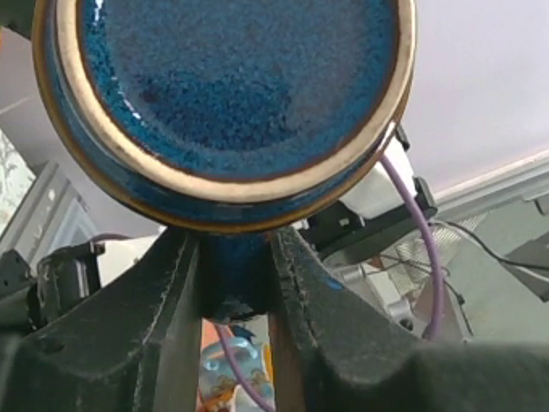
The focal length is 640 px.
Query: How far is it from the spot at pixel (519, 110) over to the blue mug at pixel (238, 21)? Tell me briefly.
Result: Looks like 0.866 m.
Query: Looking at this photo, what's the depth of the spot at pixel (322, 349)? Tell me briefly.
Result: The spot at pixel (322, 349) sits about 0.073 m away.
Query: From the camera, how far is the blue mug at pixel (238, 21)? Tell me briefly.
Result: The blue mug at pixel (238, 21) sits about 0.088 m away.
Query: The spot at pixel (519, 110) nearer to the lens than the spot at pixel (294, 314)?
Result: no
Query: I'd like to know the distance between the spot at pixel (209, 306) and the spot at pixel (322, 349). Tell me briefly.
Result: It comes to 0.050 m.
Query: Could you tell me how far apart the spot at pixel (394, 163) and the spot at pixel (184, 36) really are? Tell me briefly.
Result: The distance is about 0.434 m.
